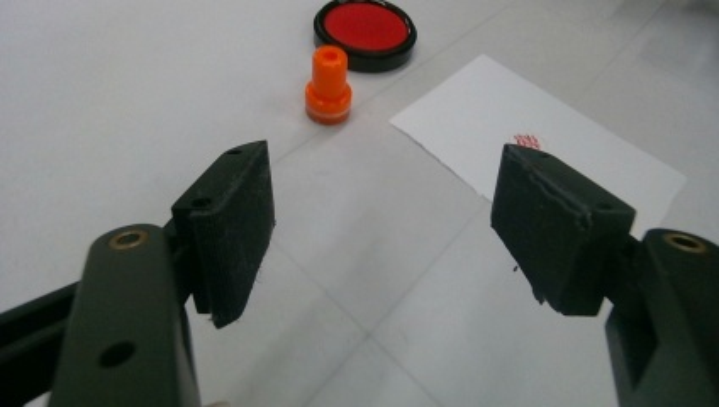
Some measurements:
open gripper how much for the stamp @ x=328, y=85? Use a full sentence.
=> The stamp @ x=328, y=85 measures 23 millimeters across.
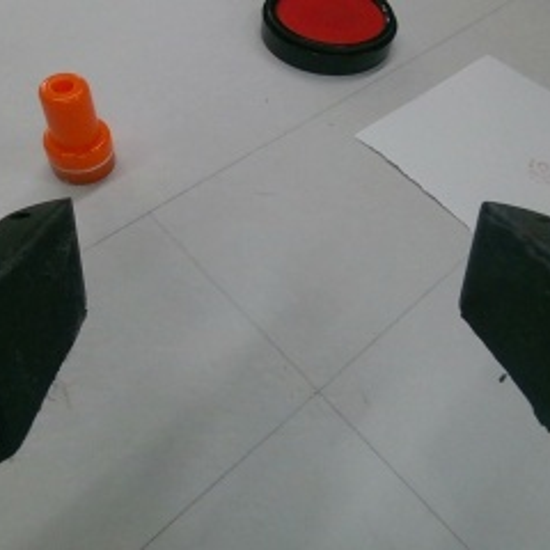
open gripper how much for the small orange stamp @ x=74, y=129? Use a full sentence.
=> The small orange stamp @ x=74, y=129 measures 23 millimeters across.
